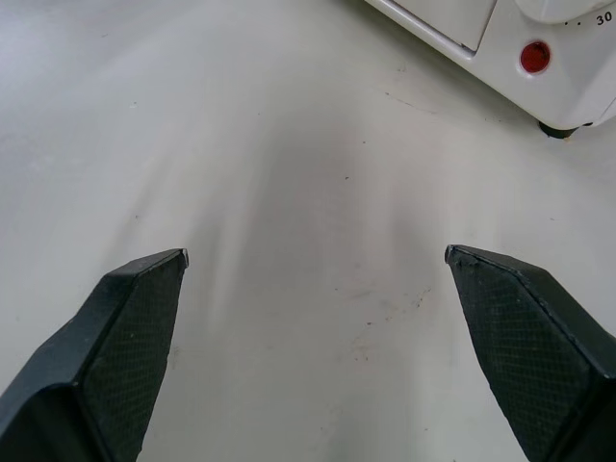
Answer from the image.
the spot at [488, 17] camera depth: 156 mm
farther object (the spot at [221, 364] | the spot at [529, 99]): the spot at [529, 99]
camera depth of the spot at [187, 239]: 143 mm
the spot at [367, 156] z distance from camera: 169 mm
depth at the spot at [177, 297]: 96 mm
camera-to-spot at [172, 198] distance: 151 mm
